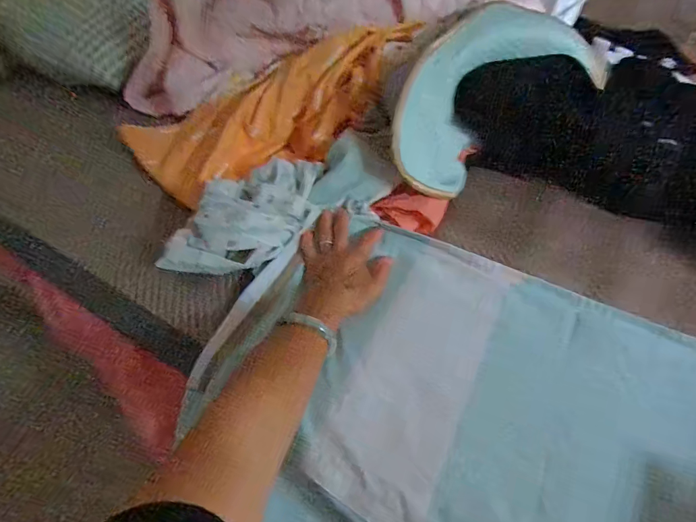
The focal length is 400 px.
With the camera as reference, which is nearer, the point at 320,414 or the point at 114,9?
the point at 320,414

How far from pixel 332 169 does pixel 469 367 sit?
33.2 cm

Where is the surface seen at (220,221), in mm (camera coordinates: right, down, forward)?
(-166, -51, 515)

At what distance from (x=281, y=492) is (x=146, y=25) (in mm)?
927

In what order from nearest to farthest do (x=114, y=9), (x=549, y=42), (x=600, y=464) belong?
1. (x=600, y=464)
2. (x=549, y=42)
3. (x=114, y=9)

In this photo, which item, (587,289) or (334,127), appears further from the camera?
(334,127)

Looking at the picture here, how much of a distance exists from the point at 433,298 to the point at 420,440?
0.17 metres

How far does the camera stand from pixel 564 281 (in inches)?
20.96

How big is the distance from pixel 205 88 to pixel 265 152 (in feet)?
0.63

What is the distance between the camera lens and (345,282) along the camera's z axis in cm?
49.7

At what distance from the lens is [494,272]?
0.52 m

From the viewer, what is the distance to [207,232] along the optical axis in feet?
1.68

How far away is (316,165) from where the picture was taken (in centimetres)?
59.8

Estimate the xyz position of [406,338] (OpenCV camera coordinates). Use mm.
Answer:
(70, 93, 475)

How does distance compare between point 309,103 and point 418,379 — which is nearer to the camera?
point 418,379

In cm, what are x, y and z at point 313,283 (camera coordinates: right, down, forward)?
(-4.5, 2.9, 51.5)

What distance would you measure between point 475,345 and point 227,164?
17.85 inches

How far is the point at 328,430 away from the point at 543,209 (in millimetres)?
465

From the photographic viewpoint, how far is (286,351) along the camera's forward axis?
1.259 ft

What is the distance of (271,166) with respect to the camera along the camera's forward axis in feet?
1.94

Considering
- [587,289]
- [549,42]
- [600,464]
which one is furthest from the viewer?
[549,42]

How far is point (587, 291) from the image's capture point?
1.721 ft

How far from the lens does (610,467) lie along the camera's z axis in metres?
0.39
